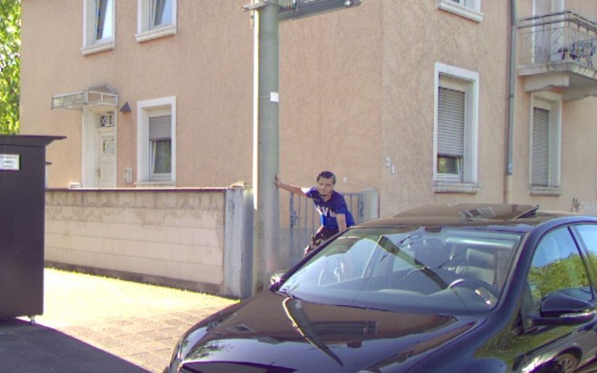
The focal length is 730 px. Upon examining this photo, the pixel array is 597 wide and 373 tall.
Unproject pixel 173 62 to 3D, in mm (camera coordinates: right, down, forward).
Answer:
(-2741, -2620, 15849)

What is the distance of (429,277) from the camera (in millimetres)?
5531

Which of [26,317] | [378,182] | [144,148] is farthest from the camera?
[144,148]

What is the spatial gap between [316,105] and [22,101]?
33.6ft

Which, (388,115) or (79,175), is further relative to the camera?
(79,175)

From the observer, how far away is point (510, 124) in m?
16.4

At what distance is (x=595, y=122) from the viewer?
2018 cm

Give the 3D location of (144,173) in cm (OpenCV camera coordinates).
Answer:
(-354, -29, 1654)

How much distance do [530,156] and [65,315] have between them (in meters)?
12.1

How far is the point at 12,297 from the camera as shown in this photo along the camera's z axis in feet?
23.6

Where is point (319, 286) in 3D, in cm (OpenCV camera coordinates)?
(11, 60, 470)

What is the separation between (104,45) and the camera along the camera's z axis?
17.3m

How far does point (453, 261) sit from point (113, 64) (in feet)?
41.4

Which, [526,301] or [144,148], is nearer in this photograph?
[526,301]

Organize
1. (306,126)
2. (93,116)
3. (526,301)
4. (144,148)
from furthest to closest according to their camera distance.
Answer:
(93,116) → (144,148) → (306,126) → (526,301)

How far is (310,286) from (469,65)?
36.0 feet

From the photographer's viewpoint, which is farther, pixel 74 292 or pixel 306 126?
pixel 306 126

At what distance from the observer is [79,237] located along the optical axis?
12.3m

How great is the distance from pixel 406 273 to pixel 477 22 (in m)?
10.4

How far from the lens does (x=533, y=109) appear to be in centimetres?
1736

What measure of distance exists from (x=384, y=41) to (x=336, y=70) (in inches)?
39.2

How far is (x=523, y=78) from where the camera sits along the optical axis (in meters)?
16.9

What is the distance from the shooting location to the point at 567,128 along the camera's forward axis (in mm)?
18810
